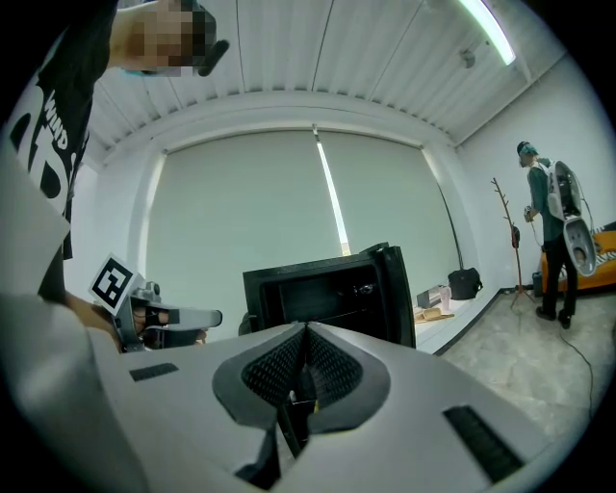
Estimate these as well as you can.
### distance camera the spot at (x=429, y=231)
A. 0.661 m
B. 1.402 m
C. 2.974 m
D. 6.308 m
B

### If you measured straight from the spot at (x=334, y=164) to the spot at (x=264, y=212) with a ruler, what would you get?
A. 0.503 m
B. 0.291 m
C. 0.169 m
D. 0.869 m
D

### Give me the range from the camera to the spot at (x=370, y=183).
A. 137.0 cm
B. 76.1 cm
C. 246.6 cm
A

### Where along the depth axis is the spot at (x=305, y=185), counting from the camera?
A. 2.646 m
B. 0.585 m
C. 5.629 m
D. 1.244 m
D

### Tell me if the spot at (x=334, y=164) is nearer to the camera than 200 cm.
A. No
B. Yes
B

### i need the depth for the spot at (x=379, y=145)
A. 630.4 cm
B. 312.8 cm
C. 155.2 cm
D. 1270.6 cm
C

